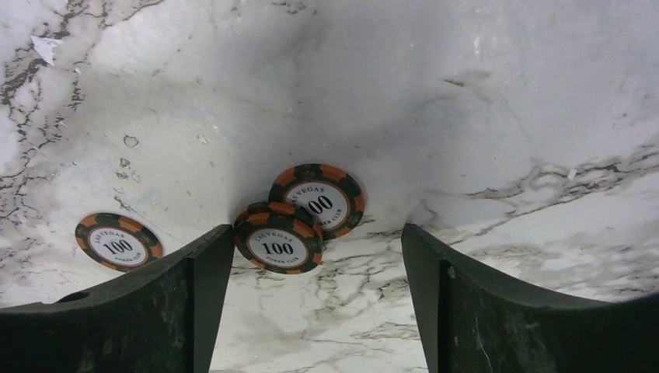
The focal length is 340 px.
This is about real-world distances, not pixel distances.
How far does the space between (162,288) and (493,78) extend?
0.378 feet

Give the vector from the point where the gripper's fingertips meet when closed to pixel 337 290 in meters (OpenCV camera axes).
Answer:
(0.009, 0.036, 0.031)

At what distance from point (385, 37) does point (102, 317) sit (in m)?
0.100

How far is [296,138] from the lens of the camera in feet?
0.409

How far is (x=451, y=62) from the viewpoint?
0.105 meters

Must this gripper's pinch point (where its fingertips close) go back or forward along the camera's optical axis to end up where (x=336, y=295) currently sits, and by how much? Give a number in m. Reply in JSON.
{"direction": "forward", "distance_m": 0.034}

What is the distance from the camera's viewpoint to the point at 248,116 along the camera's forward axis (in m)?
0.120

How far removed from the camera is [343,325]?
202mm

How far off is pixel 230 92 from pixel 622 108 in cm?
13.2

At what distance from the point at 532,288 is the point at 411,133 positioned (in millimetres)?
64

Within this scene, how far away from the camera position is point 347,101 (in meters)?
0.115

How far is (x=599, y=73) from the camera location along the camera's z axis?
0.344ft

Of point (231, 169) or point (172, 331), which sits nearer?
point (172, 331)

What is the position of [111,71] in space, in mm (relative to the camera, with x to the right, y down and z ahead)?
(-74, -39, 112)

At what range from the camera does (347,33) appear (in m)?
0.102

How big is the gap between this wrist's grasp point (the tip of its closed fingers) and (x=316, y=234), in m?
0.004

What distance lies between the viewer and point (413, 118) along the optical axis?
4.62 inches

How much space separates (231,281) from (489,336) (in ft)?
0.466

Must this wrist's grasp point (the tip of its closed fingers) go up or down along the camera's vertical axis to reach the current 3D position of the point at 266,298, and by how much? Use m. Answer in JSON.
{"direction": "down", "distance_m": 0.042}

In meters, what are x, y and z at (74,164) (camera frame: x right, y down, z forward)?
(-0.105, -0.010, 0.137)

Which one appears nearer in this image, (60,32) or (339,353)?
(60,32)

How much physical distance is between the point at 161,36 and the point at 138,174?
0.196 feet

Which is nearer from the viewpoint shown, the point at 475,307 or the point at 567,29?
the point at 475,307

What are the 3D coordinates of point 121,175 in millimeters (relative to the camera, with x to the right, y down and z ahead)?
(-87, -5, 139)

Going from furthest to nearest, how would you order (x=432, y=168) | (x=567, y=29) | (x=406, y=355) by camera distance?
(x=406, y=355) → (x=432, y=168) → (x=567, y=29)

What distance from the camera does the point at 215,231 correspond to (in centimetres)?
13.4

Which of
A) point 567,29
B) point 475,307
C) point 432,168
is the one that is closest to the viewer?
point 475,307
